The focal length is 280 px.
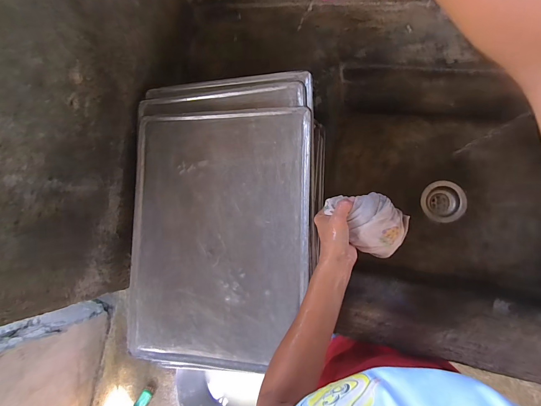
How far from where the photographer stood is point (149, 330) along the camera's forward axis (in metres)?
0.504

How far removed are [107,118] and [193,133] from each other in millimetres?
156

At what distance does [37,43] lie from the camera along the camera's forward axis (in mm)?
376

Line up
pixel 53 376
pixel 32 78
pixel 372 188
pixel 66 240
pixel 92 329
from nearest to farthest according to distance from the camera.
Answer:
pixel 32 78 → pixel 66 240 → pixel 372 188 → pixel 53 376 → pixel 92 329

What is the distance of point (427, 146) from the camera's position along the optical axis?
741 mm

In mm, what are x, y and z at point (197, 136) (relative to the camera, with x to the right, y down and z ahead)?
(-138, -124, 521)

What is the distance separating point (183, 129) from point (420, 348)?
60.3cm

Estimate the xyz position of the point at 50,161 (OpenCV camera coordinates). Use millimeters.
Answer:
(-329, -62, 415)

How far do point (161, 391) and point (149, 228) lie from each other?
123.0 cm

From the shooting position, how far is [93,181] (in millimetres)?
492

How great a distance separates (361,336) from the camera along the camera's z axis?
548mm

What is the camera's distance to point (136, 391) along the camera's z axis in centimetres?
140.2

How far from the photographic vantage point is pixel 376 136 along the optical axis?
77.3 cm

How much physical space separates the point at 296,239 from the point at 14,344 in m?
1.191

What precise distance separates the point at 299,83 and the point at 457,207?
550 millimetres

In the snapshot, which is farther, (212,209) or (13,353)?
(13,353)

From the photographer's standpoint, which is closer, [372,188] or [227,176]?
[227,176]

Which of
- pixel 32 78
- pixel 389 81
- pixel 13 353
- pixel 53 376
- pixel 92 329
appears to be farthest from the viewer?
pixel 92 329

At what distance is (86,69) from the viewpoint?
448mm

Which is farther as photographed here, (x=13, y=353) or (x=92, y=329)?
(x=92, y=329)

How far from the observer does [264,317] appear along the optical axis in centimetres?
47.4

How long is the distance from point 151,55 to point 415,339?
2.521ft

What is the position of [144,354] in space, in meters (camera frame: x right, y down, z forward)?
(-0.228, 0.275, 0.503)
